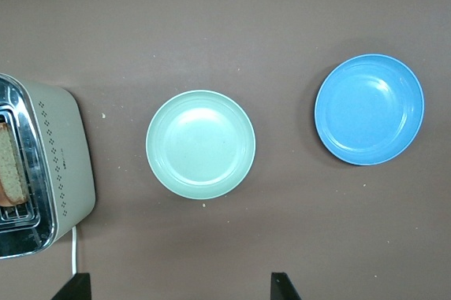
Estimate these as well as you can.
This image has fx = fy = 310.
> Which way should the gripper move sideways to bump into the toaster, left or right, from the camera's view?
left
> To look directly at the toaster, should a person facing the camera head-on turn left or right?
right
